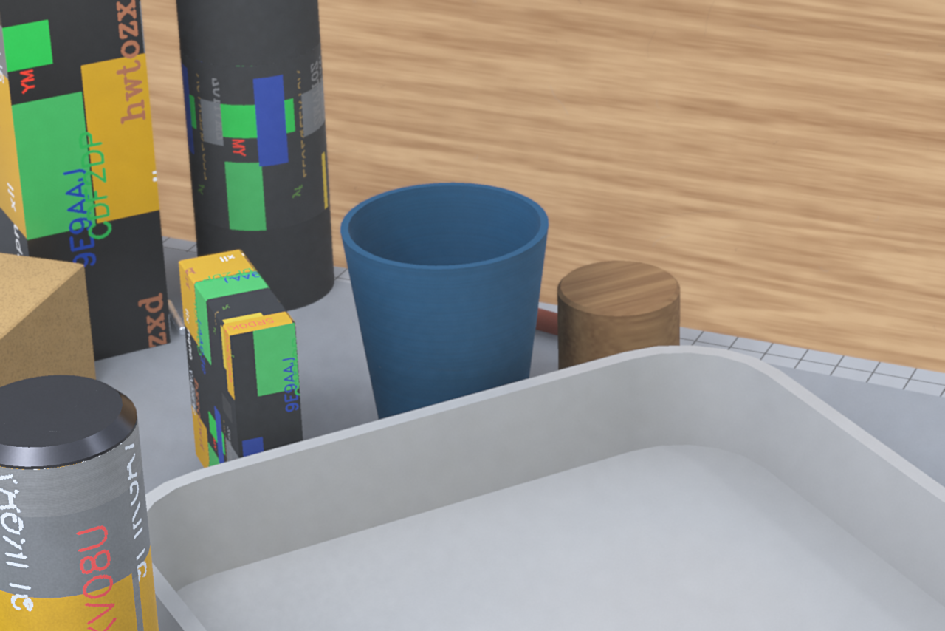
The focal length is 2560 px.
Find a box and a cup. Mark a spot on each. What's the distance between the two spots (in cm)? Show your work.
Box: at (238, 360), depth ≈ 91.8 cm
Cup: at (444, 307), depth ≈ 95.1 cm
Offset in the image plane ≈ 7.6 cm
Depth offset = 95.1 − 91.8 = 3.3 cm
Total distance = √(offset in the image plane² + depth offset²) = √(7.6² + 3.3²) = 8.3 cm
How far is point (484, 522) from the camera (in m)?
0.950
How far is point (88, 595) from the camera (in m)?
0.763
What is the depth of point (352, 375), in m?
1.063
